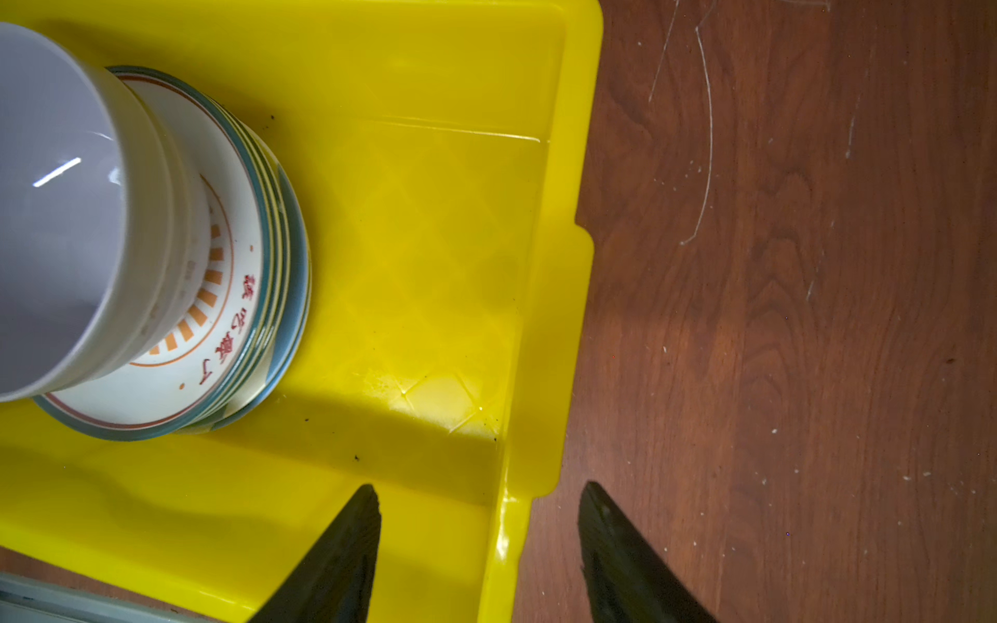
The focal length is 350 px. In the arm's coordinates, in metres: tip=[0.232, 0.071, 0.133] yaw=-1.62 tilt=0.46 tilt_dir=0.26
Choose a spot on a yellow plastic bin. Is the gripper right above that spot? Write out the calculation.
Yellow plastic bin: pixel (417, 107)
Going straight down, the gripper lands at: (503, 384)
Gap right in the picture ≈ -0.049 m
Gap up in the picture ≈ 0.155 m
Picture right, in the arm's axes = (cos(yaw), sin(yaw)) = (cos(-1.62), sin(-1.62)) = (-0.049, -0.999)
Picture up, in the arm's axes = (-sin(yaw), cos(yaw)) = (0.999, -0.049)
Move = gap right × picture right + gap up × picture up = -0.049 × (-0.049, -0.999) + 0.155 × (0.999, -0.049) = (0.157, 0.041) m
Target = tip + move = (0.232, 0.071) + (0.157, 0.041) = (0.389, 0.112) m
Distance to move = √(0.157² + 0.041²) = 0.162 m
Lined up (within 0.02 m)? 0.162 ≥ 0.02, so no
